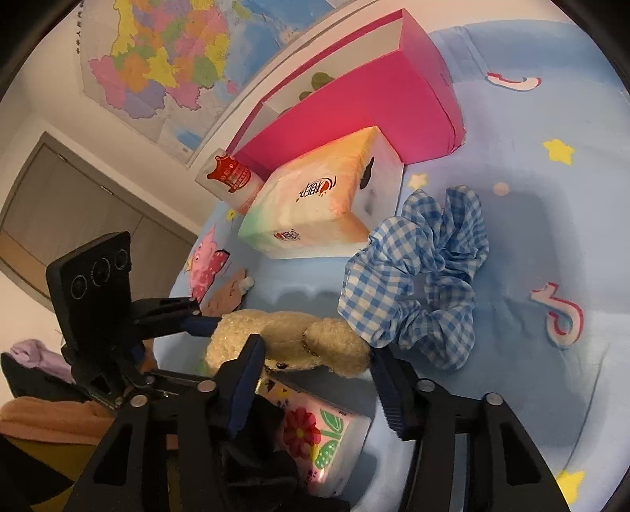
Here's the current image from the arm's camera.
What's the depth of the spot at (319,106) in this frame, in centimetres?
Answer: 14 cm
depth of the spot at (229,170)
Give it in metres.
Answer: 0.20 m
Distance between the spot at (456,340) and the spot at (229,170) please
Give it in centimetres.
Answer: 22 cm
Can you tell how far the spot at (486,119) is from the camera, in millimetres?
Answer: 132 mm
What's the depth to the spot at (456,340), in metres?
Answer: 0.08 m
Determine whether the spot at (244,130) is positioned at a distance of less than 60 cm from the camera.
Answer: Yes
